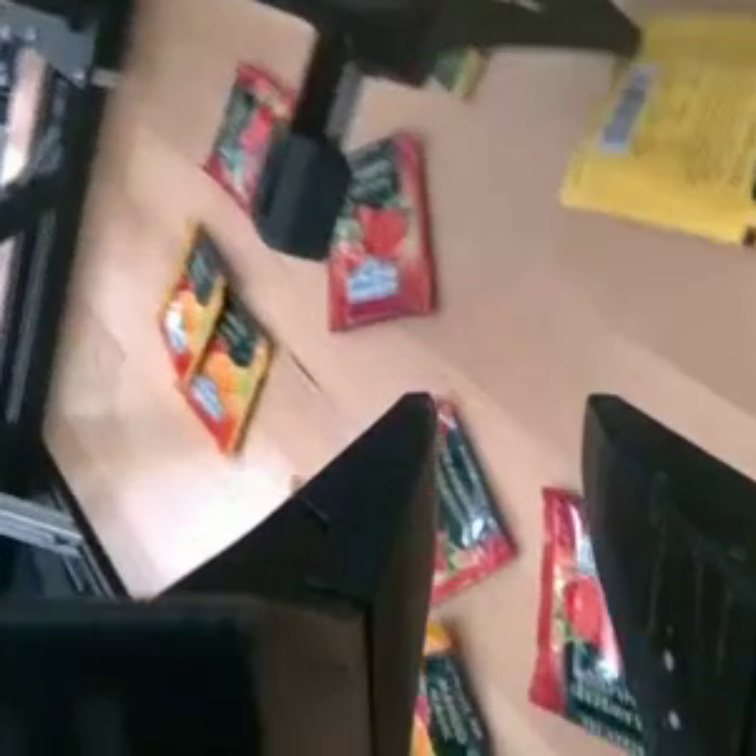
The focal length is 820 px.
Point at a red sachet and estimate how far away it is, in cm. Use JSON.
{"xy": [383, 270], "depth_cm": 33.9}
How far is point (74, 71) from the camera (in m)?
0.531
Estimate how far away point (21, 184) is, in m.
0.557
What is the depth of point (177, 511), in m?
0.479
